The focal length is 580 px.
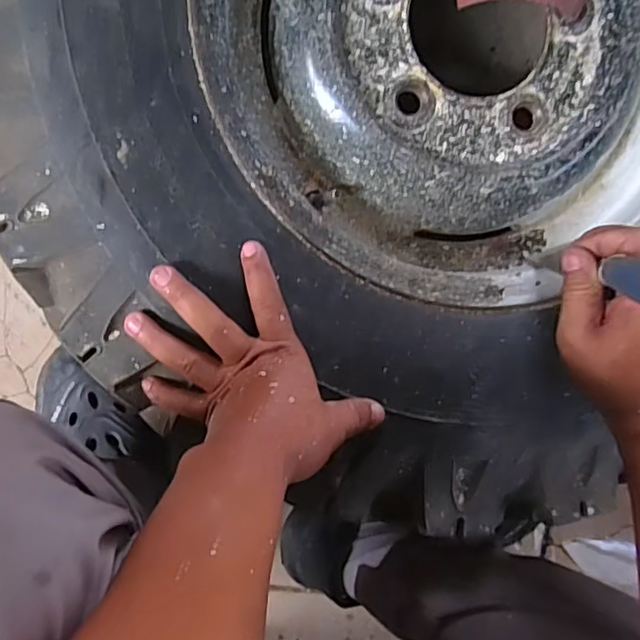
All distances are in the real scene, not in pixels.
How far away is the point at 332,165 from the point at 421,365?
0.565ft

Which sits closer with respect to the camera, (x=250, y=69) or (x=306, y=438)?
(x=306, y=438)

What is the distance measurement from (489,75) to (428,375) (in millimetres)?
391

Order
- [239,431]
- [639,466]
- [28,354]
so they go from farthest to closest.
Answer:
[28,354]
[639,466]
[239,431]

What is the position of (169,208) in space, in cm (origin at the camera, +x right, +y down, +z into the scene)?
(-9.8, -7.2, 36.6)

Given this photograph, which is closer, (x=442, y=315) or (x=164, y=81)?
(x=164, y=81)

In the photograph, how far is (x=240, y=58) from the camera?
0.44 meters

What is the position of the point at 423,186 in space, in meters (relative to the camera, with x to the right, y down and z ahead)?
(0.079, -0.103, 0.447)

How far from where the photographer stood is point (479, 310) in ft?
1.48

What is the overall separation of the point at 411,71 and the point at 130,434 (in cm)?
39.3

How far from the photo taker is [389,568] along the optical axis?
1.661ft

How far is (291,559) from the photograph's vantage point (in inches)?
22.75

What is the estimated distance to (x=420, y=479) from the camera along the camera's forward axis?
1.411 ft

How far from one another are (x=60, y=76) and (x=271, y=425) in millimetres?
251

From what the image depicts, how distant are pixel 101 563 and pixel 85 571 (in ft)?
0.04

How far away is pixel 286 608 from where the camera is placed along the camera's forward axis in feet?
2.08

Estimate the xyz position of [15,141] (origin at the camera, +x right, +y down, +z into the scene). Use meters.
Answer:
(-0.198, -0.116, 0.358)

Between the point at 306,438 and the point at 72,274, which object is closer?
the point at 306,438

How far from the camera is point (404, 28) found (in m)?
0.44

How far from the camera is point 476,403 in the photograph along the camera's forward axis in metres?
0.42

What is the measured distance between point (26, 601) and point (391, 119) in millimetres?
397

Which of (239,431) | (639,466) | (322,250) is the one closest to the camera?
(239,431)

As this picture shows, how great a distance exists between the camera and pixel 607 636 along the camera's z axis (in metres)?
0.40
